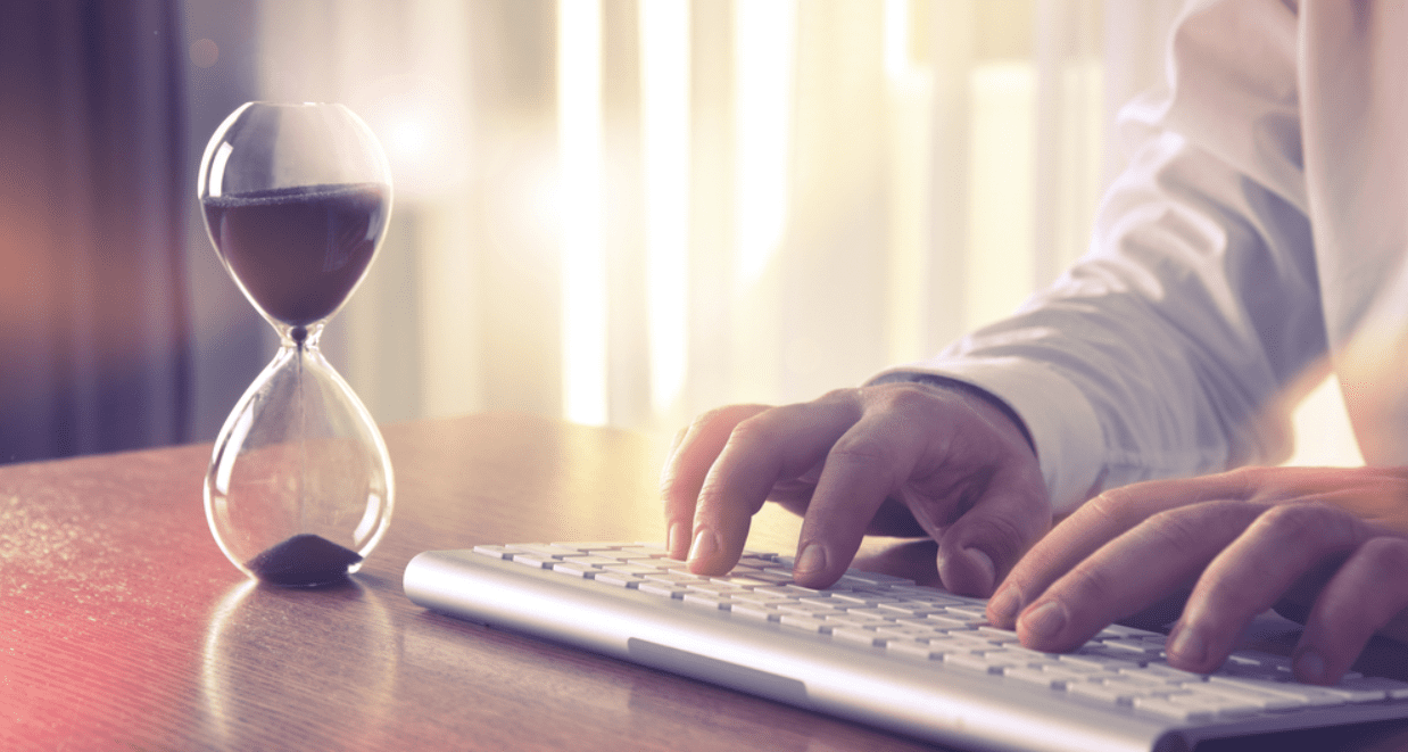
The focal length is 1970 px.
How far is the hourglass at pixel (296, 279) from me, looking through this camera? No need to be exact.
In this image, the depth of the hourglass at pixel (296, 279) is roughly 56 cm.
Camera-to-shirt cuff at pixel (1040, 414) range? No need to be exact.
The camera depth at the shirt cuff at pixel (1040, 414) is 66 cm.
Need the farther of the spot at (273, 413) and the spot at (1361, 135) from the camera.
Between the spot at (1361, 135) and the spot at (273, 413), the one that lies farther from the camera is the spot at (1361, 135).
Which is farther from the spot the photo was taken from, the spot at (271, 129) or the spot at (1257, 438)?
When the spot at (271, 129) and the spot at (1257, 438) are compared by camera distance, the farther is the spot at (1257, 438).
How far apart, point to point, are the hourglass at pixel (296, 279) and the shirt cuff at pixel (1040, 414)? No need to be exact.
A string stretched from the hourglass at pixel (296, 279) to the shirt cuff at pixel (1040, 414) would measure 25 cm.
